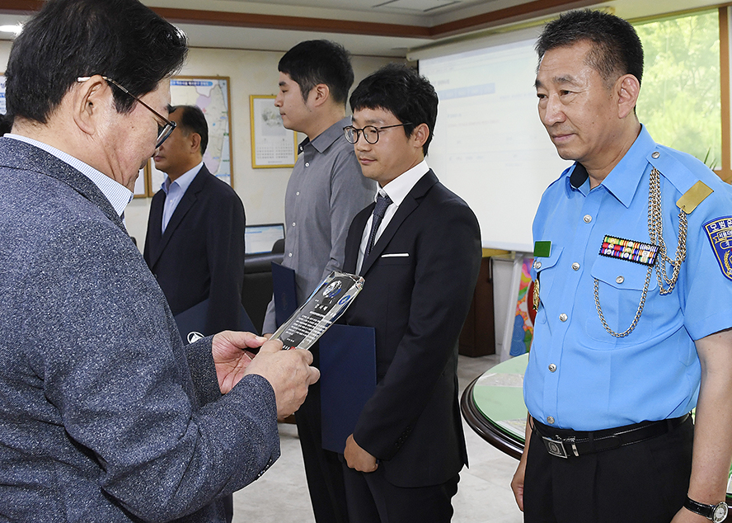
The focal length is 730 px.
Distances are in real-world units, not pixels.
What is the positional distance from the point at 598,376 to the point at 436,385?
0.64 m

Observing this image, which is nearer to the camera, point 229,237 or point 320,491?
point 320,491

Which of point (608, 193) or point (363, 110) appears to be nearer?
point (608, 193)

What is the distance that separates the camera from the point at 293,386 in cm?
109

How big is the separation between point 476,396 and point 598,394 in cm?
79

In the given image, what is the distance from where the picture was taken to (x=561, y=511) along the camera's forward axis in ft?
4.74

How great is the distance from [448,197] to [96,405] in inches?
51.8

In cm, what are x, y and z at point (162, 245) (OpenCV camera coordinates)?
(-78, -6, 282)

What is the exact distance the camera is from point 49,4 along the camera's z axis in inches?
39.4

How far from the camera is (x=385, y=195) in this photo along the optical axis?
6.96 feet

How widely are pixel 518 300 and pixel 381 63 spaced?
10.0ft

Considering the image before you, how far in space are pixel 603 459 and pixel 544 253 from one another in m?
0.46

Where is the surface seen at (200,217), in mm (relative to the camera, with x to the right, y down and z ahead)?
(-630, -168, 2791)

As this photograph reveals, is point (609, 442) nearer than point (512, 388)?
Yes

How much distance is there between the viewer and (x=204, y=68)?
6629 millimetres

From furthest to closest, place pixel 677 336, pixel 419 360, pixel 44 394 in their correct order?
1. pixel 419 360
2. pixel 677 336
3. pixel 44 394

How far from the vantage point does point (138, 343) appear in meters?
0.88

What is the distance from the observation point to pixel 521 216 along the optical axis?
5889 mm

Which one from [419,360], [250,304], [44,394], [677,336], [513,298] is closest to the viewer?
[44,394]

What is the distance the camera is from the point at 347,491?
2071mm

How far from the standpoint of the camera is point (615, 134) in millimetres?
1481

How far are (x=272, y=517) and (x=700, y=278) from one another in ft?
8.01

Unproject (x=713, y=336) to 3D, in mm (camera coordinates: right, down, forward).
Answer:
(634, 138, 1315)
